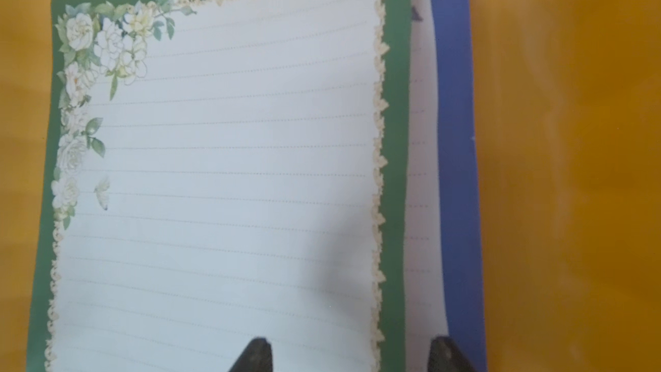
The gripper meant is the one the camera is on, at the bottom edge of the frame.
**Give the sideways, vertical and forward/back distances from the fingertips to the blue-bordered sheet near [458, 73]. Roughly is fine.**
3 cm to the right, 7 cm up and 4 cm forward

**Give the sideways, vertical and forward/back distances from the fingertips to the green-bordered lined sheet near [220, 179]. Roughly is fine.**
5 cm to the left, 3 cm up and 5 cm forward

